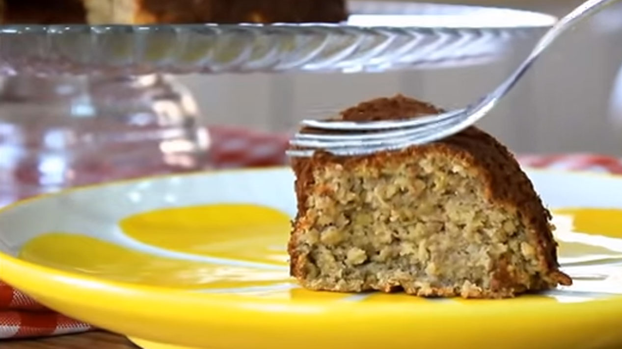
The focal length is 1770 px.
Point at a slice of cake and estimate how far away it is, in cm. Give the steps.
Position in the image: (420, 218)
Opposite edges: (299, 205), (551, 232)
Size in pixels = √((551 - 299)² + (232 - 205)²) = 253 px
Physical size ≈ 7.2 cm
Distance from the camera = focal length × physical size / size in pixels = 1770 × 7.2 / 253 = 50.4 cm
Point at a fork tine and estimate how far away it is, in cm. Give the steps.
Position in the image: (367, 137)
Opposite edges: (293, 145), (453, 122)
Size in pixels = √((453 - 293)² + (145 - 122)²) = 162 px
Physical size ≈ 4.7 cm
Distance from the camera = focal length × physical size / size in pixels = 1770 × 4.7 / 162 = 51.4 cm
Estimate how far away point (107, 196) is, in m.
0.638
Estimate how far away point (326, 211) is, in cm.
51.0
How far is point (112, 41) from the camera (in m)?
0.553
